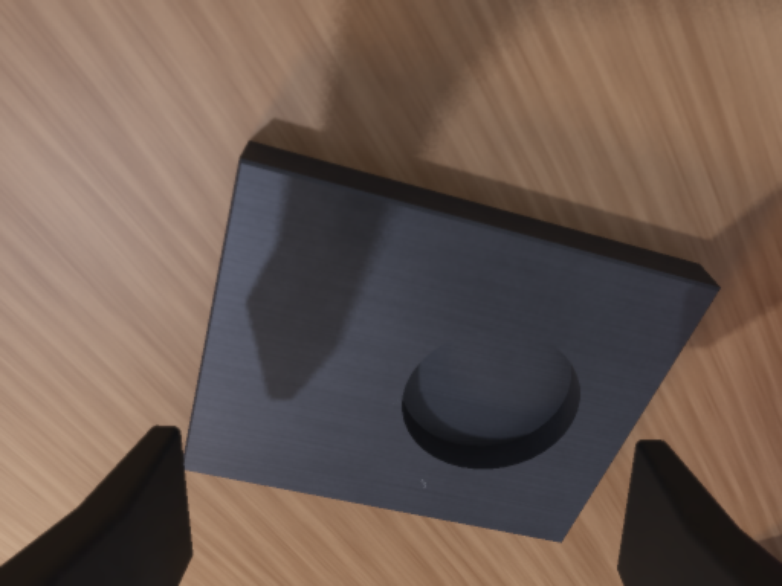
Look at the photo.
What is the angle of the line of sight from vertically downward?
30 degrees

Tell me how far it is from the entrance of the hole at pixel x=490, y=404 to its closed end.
0.6 cm

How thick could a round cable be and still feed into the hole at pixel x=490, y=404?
3.1 cm

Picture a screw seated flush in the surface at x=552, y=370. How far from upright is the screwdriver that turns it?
0 degrees

